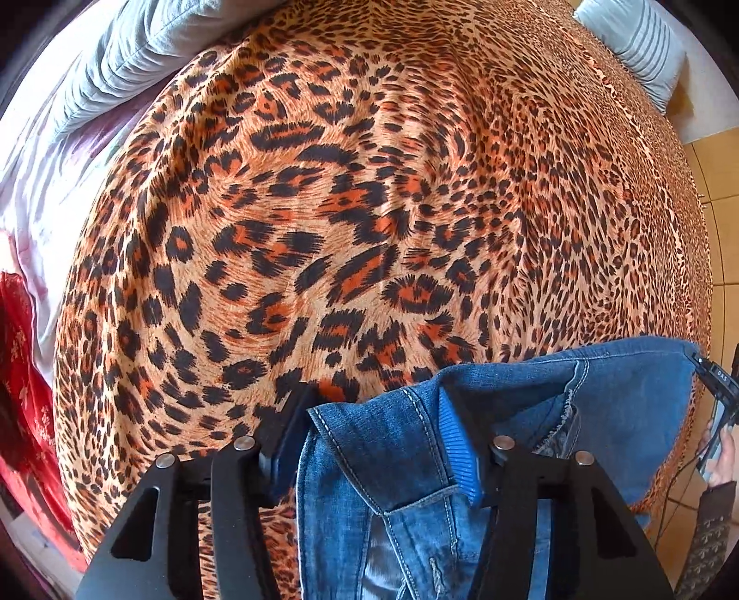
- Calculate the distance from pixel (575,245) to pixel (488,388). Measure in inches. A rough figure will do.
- about 5 inches
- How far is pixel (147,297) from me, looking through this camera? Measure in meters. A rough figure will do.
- about 0.11 meters
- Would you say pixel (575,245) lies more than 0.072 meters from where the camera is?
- yes
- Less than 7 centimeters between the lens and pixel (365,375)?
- no
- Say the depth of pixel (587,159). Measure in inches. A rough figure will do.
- about 7 inches
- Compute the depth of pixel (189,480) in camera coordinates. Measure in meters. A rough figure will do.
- about 0.06 meters
